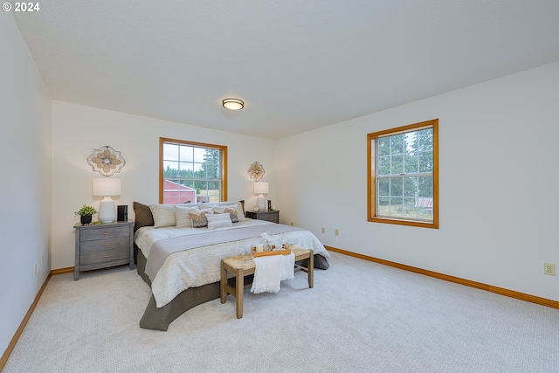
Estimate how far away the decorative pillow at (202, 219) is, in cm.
369.1
